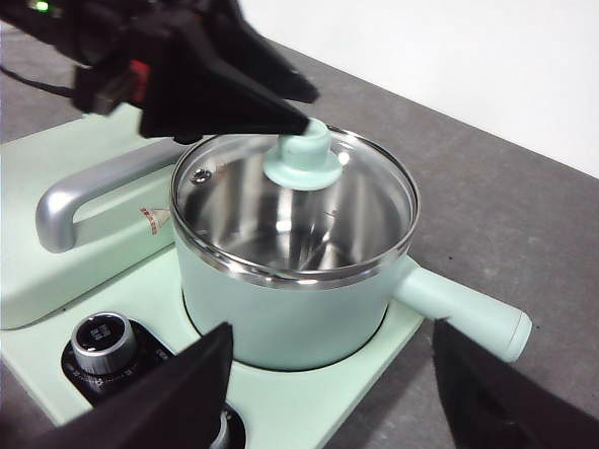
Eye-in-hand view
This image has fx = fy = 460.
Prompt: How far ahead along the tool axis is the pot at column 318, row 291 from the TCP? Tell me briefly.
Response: I'd say 11.2 centimetres.

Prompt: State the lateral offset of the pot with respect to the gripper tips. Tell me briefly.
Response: Roughly 0.8 centimetres left.

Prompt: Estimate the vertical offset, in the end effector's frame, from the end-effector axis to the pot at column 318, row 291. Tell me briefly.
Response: It's 4.9 centimetres down.

